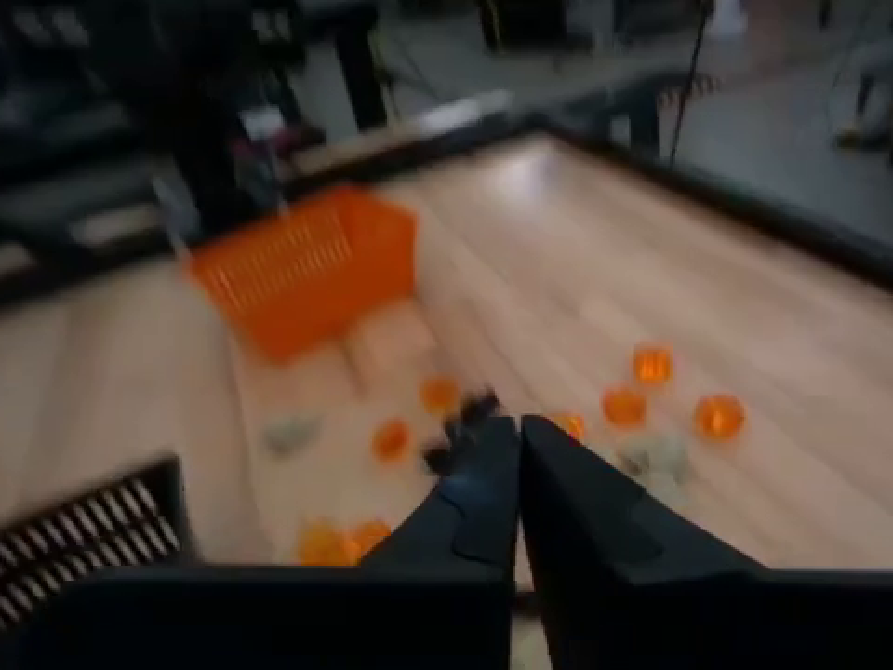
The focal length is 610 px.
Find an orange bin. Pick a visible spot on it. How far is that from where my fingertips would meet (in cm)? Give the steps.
Where the fingertips would meet: pixel (516, 442), depth ≈ 10.9 cm
Orange bin: pixel (345, 259), depth ≈ 42.0 cm
Forward = object depth - fingertip depth = 42.0 - 10.9 = 31.1 cm
Right of the fingertips ≈ -8.8 cm
Down from the fingertips ≈ -7.3 cm
Total distance = sqrt(forward^2 + right^2 + down^2) = sqrt(31.1^2 + (-8.8)^2 + (-7.3)^2) = 33.1 cm
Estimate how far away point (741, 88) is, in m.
3.126
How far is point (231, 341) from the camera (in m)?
0.459
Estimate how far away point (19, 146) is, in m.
0.858
